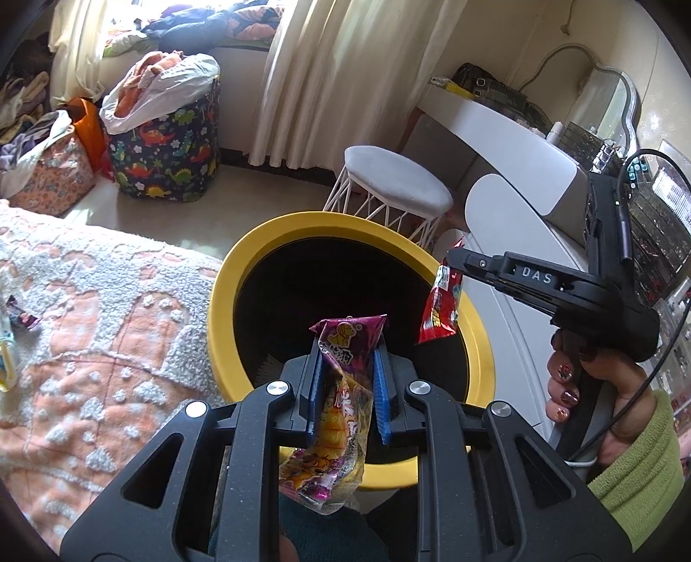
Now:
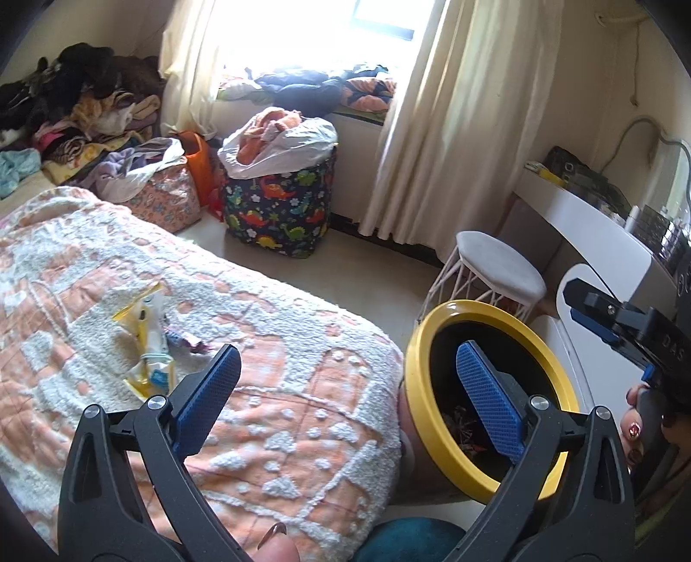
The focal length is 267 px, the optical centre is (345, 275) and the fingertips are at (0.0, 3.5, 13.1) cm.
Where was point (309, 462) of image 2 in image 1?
[118, 431]
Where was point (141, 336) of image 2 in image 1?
out of view
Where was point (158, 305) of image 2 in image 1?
[8, 289]
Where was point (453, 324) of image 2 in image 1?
[289, 243]
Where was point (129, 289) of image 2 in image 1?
out of view
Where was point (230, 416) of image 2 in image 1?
[52, 387]
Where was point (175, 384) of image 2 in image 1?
[13, 365]
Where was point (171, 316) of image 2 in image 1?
[18, 296]
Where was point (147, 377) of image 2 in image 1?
out of view
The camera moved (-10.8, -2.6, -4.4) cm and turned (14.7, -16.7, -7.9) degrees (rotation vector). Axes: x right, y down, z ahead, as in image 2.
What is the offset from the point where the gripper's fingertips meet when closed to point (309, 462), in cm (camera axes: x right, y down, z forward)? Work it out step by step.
Same point in image 1: (118, 431)
Lens distortion: too large to triangulate
Estimated depth: about 16.4 cm
Right of the camera: about -2.7 cm
Down from the camera: about 14.1 cm
Offset = (right, down, depth) - fingertips = (-2.7, 14.1, 16.4) - (0.0, 3.5, 13.1) = (-2.7, 10.6, 3.3) cm
Between the fingers? no
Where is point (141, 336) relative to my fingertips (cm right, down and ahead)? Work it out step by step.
Same point in image 1: out of view, so can't triangulate
Estimated depth: about 16.5 cm
Right of the camera: about -16.5 cm
Down from the camera: about 4.9 cm
Offset = (right, down, depth) - fingertips = (-16.5, 4.9, 16.5) - (0.0, 3.5, 13.1) = (-16.5, 1.4, 3.4) cm
Between the fingers? no
